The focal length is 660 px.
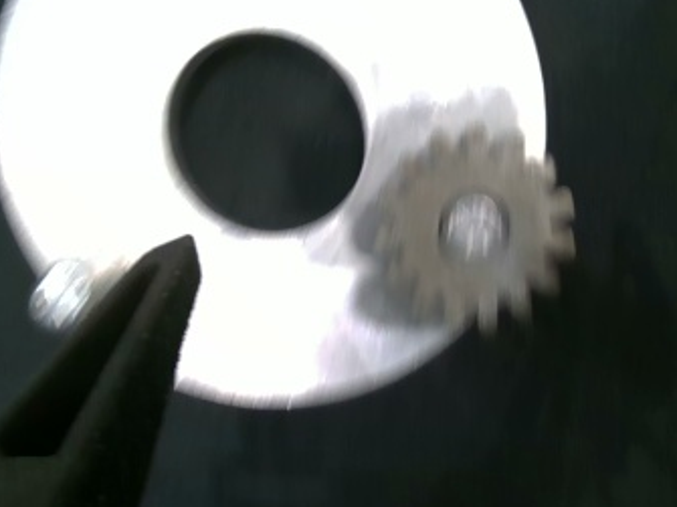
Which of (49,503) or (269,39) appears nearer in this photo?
(49,503)

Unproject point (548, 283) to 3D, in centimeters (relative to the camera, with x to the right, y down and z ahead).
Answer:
(4.9, 0.7, 14.8)

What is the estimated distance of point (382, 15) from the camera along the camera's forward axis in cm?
16.1

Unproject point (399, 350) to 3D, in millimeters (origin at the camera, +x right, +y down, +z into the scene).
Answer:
(17, 26, 177)

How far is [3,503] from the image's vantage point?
72 millimetres

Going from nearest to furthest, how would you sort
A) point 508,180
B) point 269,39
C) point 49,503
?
point 49,503
point 508,180
point 269,39

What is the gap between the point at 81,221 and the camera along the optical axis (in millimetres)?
178

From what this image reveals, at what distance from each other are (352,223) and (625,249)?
0.071m

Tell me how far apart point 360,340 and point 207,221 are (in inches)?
2.03

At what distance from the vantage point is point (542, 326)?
0.173 m

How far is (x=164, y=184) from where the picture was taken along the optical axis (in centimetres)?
17.5

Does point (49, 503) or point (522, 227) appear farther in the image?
point (522, 227)

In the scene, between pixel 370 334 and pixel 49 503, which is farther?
pixel 370 334

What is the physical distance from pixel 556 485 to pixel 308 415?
0.242 ft

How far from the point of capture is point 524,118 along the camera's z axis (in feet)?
0.527

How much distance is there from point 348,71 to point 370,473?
11.1cm

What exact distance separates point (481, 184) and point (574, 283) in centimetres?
4.6

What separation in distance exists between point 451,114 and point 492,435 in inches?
3.49

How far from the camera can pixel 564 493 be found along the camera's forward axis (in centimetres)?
18.0

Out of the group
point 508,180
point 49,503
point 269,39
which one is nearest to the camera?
point 49,503

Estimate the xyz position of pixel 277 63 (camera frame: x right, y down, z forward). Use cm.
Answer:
(-1.5, -4.8, 17.0)

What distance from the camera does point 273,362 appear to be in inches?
7.15

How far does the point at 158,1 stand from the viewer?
16.7 cm
